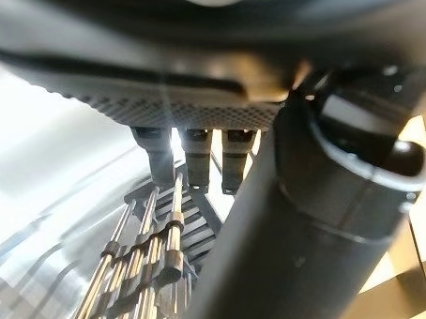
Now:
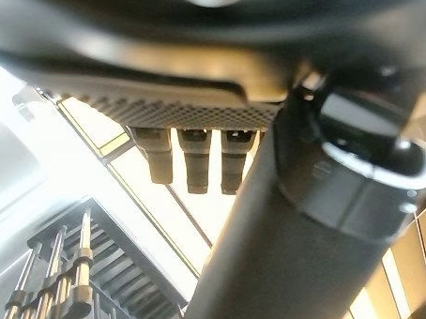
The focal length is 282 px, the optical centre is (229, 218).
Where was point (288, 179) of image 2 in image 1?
on the gripper
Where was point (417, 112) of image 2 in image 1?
on the gripper
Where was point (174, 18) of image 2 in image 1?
on the gripper
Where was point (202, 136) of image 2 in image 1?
on the gripper
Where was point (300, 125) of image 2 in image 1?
on the gripper
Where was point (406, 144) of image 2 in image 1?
on the gripper
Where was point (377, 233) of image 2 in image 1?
on the gripper
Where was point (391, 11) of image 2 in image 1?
on the gripper
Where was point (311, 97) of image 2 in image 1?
on the gripper
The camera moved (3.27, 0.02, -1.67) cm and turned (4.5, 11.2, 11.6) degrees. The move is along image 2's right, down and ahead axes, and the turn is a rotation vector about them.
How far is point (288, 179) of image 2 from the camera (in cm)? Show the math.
In image 1: it moves with the camera, so can't triangulate
Depth ≈ 5.0 cm
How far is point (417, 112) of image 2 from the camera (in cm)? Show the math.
In image 1: it moves with the camera, so can't triangulate
Depth ≈ 5.2 cm
